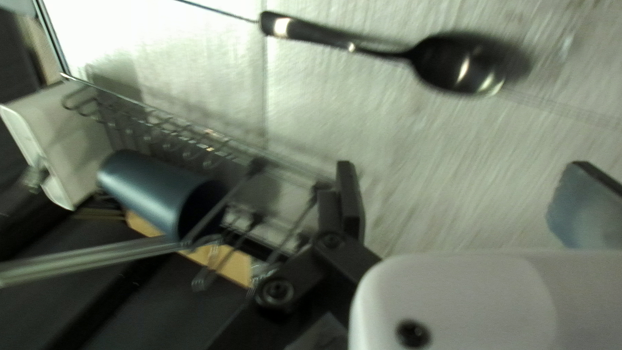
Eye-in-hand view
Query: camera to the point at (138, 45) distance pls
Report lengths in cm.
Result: 35.8
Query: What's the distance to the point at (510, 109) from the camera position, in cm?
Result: 22.1
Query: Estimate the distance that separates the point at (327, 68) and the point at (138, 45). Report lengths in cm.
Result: 21.4
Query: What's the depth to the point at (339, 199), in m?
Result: 0.131
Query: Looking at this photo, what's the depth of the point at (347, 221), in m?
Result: 0.112
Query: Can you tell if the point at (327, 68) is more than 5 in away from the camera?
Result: yes
